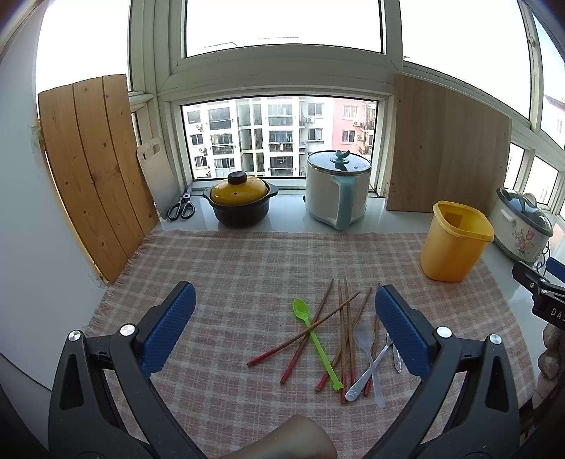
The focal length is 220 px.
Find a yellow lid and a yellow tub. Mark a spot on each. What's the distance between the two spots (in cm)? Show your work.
Yellow lid: at (238, 190), depth ≈ 51.6 cm
Yellow tub: at (459, 233), depth ≈ 29.3 cm
Gap in the image plane ≈ 43.4 cm
Depth gap = 51.6 − 29.3 = 22.3 cm
Straight-line distance = √(gap in the image plane² + depth gap²) = √(43.4² + 22.3²) = 48.8 cm
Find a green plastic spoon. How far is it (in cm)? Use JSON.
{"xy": [299, 306], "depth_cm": 35.3}
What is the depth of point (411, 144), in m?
0.514
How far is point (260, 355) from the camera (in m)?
0.285
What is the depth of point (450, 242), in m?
0.312
